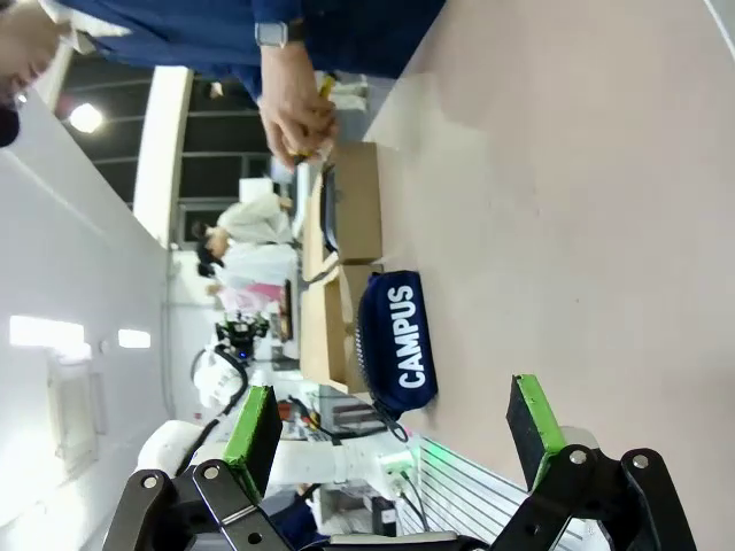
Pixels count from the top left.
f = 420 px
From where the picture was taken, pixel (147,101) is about 5200 millimeters away.
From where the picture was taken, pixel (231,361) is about 1113 millimeters away.
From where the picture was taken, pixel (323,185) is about 907 millimeters away.
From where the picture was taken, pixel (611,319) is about 269 millimeters away.
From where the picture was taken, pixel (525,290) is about 375 millimeters away.
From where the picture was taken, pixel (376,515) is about 2218 millimeters away.
